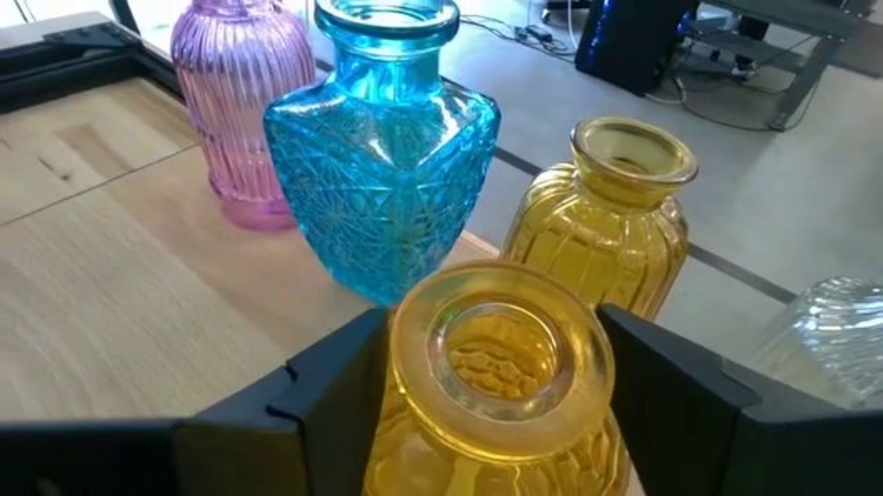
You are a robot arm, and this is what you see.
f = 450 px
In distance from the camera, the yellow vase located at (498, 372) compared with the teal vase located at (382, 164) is closer.
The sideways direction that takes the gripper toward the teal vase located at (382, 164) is left.
